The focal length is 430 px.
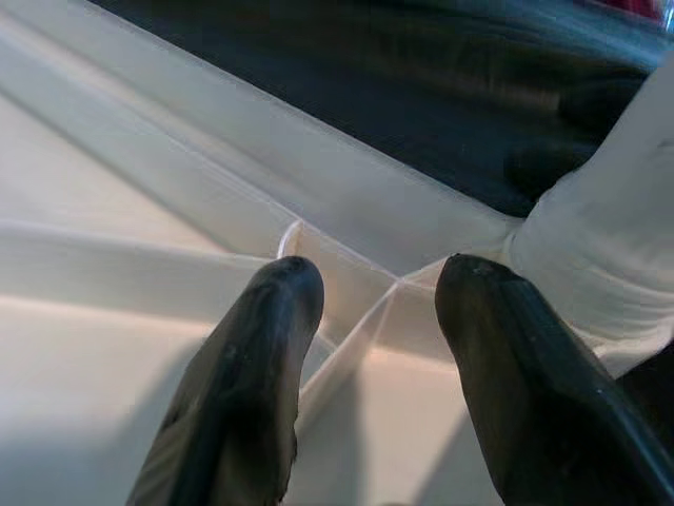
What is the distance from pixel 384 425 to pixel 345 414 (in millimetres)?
12

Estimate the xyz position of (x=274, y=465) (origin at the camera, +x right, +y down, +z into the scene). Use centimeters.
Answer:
(-1.0, 3.3, 6.5)

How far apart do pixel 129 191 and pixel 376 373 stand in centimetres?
13.2

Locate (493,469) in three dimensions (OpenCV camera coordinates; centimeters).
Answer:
(2.5, 3.6, 7.1)

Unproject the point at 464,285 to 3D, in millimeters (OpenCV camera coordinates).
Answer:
(25, 7, 85)

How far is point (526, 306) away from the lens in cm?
7.0

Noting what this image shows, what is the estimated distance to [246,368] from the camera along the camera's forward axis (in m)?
0.062

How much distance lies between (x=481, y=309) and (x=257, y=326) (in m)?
0.039

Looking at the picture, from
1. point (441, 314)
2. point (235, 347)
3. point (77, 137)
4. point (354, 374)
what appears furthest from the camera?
point (77, 137)

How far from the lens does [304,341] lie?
86mm

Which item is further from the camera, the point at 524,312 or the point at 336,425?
the point at 336,425

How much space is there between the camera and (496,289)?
0.075 m

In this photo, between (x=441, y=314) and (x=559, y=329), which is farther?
(x=441, y=314)

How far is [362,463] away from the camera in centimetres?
11.9

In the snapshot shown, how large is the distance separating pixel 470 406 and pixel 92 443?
104 mm

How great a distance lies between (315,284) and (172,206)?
0.113m

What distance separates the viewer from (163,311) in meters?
0.145

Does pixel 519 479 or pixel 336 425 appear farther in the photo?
pixel 336 425

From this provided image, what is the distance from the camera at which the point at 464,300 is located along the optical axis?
0.275 feet

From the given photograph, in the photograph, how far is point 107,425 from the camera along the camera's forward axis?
0.122m

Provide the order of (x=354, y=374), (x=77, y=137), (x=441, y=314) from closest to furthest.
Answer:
(x=441, y=314) → (x=354, y=374) → (x=77, y=137)

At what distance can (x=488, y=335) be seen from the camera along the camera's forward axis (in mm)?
74

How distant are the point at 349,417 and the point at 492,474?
0.061m
